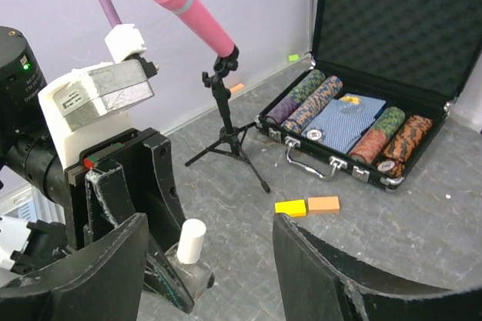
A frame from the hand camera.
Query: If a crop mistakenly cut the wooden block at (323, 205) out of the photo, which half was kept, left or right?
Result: left
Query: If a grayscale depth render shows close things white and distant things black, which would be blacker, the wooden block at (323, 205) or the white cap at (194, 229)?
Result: the wooden block
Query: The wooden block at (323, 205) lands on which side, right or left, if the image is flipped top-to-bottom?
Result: right
